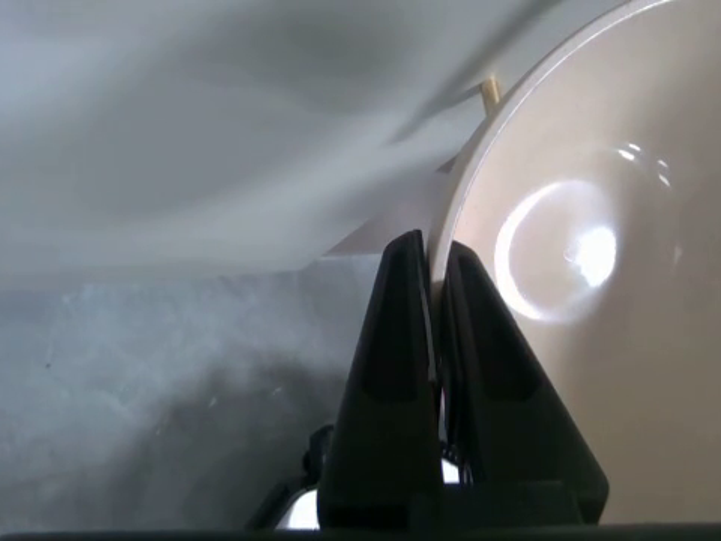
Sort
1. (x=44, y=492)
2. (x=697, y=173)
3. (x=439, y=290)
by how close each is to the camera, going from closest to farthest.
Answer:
(x=439, y=290)
(x=697, y=173)
(x=44, y=492)

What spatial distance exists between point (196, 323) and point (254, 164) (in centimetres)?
51.2

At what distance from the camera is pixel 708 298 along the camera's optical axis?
15.1cm

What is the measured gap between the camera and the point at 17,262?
1.382 feet

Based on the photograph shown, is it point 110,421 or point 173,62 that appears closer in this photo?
point 173,62

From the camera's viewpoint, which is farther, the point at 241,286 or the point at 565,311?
the point at 241,286

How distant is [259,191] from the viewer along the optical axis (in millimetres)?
343

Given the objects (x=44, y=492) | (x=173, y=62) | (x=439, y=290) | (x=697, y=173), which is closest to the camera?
(x=439, y=290)

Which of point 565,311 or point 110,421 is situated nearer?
point 565,311

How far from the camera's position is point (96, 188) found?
29.0cm

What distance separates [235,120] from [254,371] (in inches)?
23.34

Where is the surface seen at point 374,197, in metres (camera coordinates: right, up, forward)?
(0.012, 0.060, 0.408)

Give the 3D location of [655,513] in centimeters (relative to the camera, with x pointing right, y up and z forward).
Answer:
(8.5, -7.0, 13.2)

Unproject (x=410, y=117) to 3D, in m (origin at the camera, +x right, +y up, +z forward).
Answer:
(0.027, 0.082, 0.262)

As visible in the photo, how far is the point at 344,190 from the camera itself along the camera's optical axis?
0.37 meters

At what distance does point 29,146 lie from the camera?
228 millimetres

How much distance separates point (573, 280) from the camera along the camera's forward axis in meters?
0.16

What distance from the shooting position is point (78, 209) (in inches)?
12.56

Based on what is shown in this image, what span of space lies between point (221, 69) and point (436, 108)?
0.11 m

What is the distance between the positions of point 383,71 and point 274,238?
0.30 meters

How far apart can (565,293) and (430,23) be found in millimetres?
111

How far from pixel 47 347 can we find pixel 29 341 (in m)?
0.02

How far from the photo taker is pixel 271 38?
0.18m
